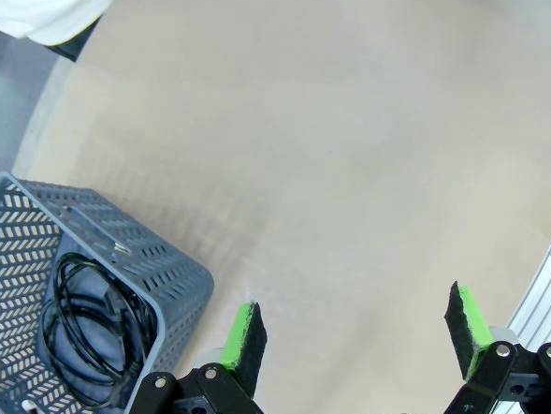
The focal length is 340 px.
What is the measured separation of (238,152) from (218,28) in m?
0.141

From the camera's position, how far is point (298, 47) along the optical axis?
0.315m

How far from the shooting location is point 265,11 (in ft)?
1.050

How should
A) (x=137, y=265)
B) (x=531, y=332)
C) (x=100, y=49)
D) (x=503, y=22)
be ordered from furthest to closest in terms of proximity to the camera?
(x=531, y=332), (x=100, y=49), (x=503, y=22), (x=137, y=265)

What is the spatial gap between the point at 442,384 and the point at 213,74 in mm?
408

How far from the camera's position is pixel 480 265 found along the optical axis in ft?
0.949

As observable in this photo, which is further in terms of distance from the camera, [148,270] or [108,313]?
[108,313]

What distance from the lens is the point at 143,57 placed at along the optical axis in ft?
1.137

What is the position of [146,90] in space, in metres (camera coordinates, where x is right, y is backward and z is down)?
(-0.144, -0.346, -0.130)

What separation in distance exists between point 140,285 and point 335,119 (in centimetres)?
22.3

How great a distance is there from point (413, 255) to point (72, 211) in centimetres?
31.9

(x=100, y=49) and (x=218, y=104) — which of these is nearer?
(x=218, y=104)

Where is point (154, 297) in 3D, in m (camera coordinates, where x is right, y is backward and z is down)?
(-0.082, -0.216, 0.061)

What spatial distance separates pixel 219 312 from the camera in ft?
1.105

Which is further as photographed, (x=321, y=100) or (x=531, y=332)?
(x=531, y=332)

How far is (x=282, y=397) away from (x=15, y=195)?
34.8cm

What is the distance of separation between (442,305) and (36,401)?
20.05 inches

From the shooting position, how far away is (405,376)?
30.4 centimetres

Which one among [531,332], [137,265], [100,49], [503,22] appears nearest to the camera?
[137,265]

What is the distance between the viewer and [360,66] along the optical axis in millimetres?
305

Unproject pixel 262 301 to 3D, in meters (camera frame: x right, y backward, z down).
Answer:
(-0.013, -0.328, 0.093)

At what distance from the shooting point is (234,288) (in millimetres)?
333

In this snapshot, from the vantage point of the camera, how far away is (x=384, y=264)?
307mm
